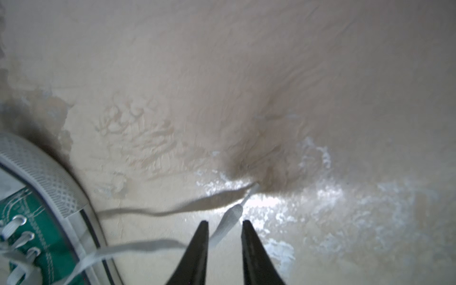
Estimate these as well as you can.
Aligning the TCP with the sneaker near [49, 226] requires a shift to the left.
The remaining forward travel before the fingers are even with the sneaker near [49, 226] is 34 mm.
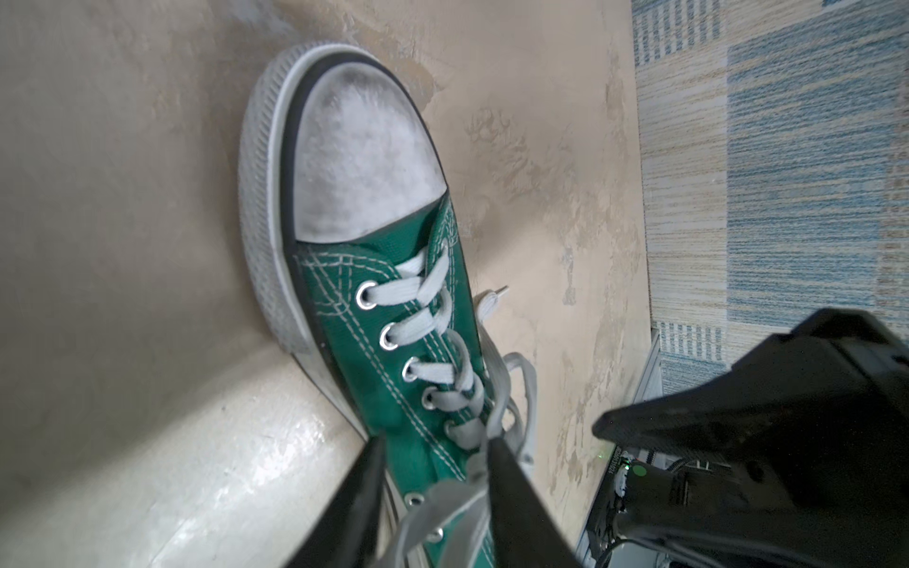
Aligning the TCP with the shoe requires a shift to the left.
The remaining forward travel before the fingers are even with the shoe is 30 mm.
